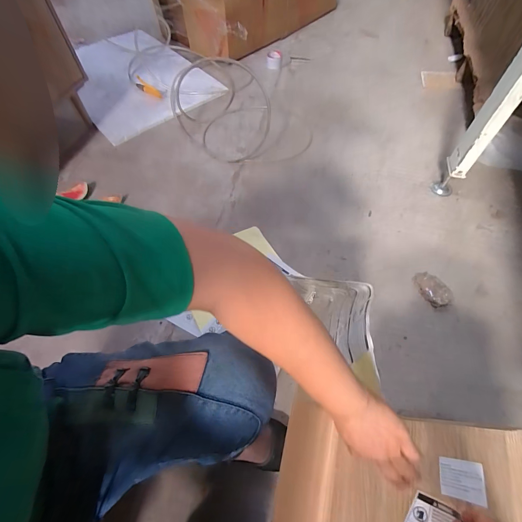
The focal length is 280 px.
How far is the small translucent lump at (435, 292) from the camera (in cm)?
78.7
